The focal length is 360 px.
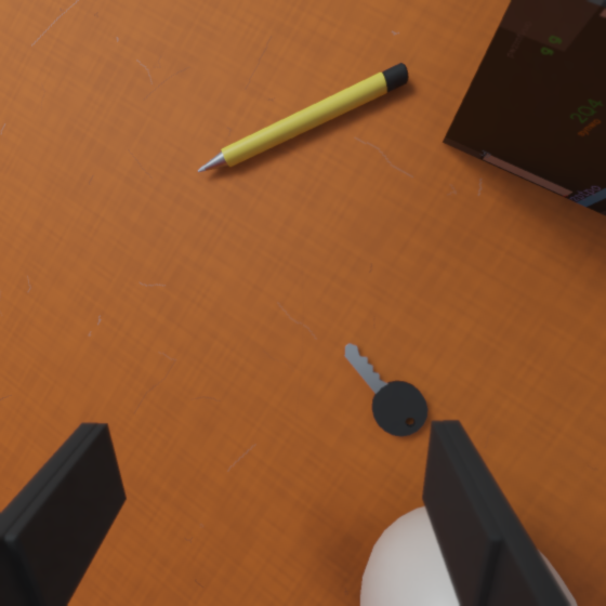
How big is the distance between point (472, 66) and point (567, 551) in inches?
7.83

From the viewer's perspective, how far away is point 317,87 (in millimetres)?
160

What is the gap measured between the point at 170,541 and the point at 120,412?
64 mm

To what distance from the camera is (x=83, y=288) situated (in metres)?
0.177

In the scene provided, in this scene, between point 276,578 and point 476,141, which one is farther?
point 276,578

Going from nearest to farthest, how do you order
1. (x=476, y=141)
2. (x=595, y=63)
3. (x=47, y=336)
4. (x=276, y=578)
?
(x=595, y=63) < (x=476, y=141) < (x=276, y=578) < (x=47, y=336)

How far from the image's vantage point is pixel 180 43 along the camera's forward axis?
0.171m

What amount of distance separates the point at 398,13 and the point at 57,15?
169 millimetres

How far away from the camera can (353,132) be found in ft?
0.514

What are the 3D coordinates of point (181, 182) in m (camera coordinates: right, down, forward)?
(-0.058, -0.057, 0.170)

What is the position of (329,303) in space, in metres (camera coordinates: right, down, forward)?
(0.012, 0.000, 0.158)

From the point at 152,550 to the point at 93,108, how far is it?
0.216 metres

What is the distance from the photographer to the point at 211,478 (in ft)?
0.543

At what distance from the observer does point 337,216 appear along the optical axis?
15.8 cm

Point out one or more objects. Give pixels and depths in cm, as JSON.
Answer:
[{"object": "key", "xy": [391, 398], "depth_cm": 14.9}, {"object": "pen", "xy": [311, 117], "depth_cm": 15.2}]

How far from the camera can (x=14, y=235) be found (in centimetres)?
18.4

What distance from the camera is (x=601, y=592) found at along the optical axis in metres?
0.139

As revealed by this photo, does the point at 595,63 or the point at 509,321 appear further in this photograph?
the point at 509,321
